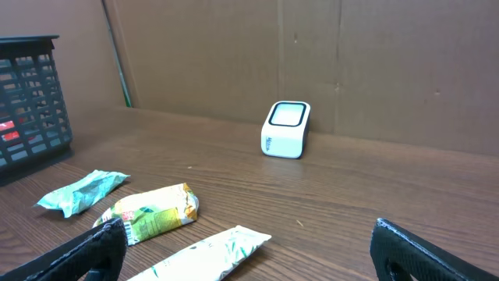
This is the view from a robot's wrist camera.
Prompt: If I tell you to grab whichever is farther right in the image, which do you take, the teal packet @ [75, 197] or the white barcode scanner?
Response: the white barcode scanner

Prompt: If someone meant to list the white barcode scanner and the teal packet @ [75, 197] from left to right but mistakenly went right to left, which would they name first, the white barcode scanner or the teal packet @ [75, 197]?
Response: the white barcode scanner

